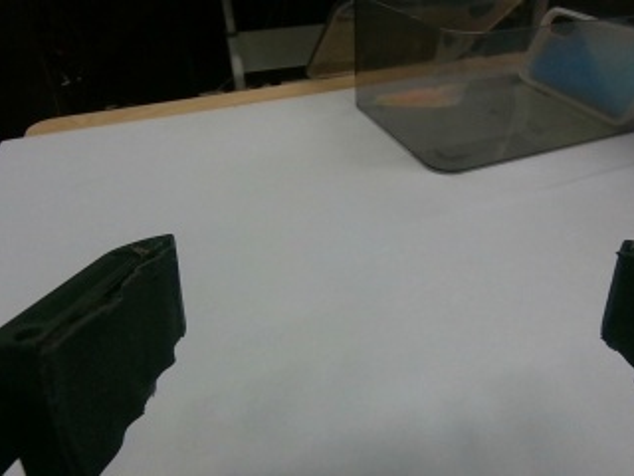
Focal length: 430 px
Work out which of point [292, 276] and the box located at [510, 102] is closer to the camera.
point [292, 276]
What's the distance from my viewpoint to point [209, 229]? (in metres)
0.272
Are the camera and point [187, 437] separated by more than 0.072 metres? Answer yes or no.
Yes.
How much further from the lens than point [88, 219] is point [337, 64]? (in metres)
0.192
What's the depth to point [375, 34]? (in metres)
0.337
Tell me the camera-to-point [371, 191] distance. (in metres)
0.297
